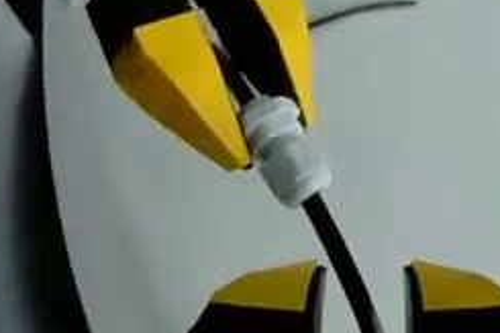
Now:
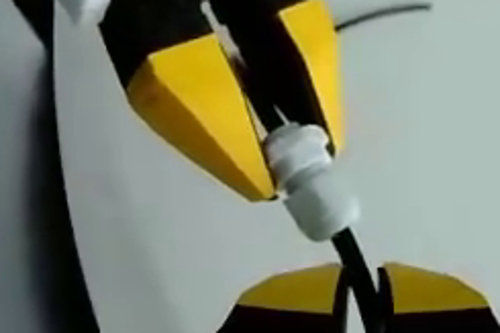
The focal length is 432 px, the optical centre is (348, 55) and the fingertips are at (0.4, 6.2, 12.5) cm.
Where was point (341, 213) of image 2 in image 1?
[313, 177]
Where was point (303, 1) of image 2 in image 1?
out of view
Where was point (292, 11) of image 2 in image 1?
out of view
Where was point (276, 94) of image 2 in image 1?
[250, 70]
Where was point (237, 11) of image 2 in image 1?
out of view
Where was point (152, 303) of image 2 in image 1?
[138, 294]
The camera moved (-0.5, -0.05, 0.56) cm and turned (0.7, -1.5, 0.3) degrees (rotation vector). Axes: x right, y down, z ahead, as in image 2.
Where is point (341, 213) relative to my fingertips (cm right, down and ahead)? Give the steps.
In image 1: (313, 177)
Lens distortion: too large to triangulate
Depth ≈ 10.7 cm
Right of the camera ≈ -0.2 cm
Down from the camera ≈ 4.1 cm
Offset = (right, down, depth) − fingertips = (-0.2, 4.1, 10.7) − (0.4, 6.2, 12.5) = (-0.6, -2.1, -1.8) cm
Would closing now pinch that exact spot? no
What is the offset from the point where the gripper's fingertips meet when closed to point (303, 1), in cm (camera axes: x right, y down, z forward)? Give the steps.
In image 1: out of view, so can't triangulate
Depth ≈ 13.6 cm
Right of the camera = (x − centre x) × depth / focal length = (303 − 348) × 13.6 / 432 = -1.4 cm
Down from the camera = (y − centre y) × depth / focal length = (1 − 55) × 13.6 / 432 = -1.7 cm
Offset = (right, down, depth) − fingertips = (-1.4, -1.7, 13.6) − (0.4, 6.2, 12.5) = (-1.8, -7.9, 1.1) cm
Would closing now pinch that exact spot? no
